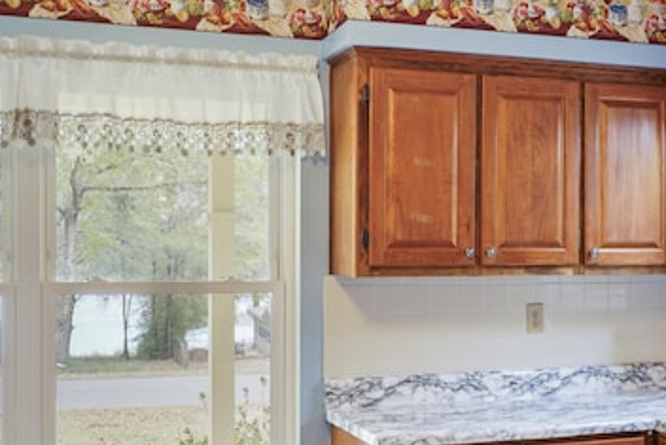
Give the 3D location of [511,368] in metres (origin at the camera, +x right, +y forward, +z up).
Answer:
(0.67, 3.53, -0.54)

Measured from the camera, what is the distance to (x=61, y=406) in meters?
3.28

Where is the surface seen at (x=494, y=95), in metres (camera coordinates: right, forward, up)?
(0.55, 3.24, 0.43)

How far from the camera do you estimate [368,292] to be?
3.44m

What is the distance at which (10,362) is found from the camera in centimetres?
323

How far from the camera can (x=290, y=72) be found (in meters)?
3.37

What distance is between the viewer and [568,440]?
9.65 ft

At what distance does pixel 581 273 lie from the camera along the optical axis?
10.9 feet

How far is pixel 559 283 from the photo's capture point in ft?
11.8

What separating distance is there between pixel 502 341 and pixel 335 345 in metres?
0.63

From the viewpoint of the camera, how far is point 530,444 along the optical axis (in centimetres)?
291

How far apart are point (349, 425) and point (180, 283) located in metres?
0.77

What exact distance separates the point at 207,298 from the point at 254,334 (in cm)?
21

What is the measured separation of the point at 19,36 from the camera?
3179 mm

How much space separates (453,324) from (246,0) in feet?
4.43

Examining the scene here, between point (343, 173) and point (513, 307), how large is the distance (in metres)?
0.85

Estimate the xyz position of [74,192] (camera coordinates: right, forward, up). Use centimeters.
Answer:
(-85, 330, 10)

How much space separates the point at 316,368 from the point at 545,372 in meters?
0.87
